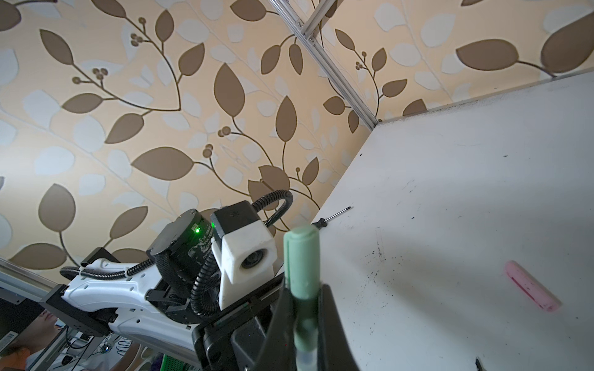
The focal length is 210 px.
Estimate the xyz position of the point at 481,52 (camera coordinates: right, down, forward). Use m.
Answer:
(0.399, -0.271, 0.467)

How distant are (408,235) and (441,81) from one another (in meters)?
0.427

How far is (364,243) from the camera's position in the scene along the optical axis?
0.496m

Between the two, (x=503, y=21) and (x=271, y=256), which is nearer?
(x=271, y=256)

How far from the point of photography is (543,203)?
29.7 cm

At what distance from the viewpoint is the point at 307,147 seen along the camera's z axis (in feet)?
2.646

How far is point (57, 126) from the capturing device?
20.84 inches

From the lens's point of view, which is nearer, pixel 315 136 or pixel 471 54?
pixel 471 54

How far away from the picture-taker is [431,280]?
1.121 ft

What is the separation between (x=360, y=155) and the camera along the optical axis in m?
0.780

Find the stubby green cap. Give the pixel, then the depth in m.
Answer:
[302, 256], 0.082 m

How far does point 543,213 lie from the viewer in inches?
11.40

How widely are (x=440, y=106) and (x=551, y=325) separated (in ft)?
1.844

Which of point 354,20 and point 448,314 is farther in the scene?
point 354,20

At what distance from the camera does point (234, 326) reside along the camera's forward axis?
0.161 meters

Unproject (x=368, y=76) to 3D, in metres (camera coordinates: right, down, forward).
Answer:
(0.225, -0.343, 0.735)

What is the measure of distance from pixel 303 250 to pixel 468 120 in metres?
0.596

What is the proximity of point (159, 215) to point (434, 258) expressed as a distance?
2.359ft
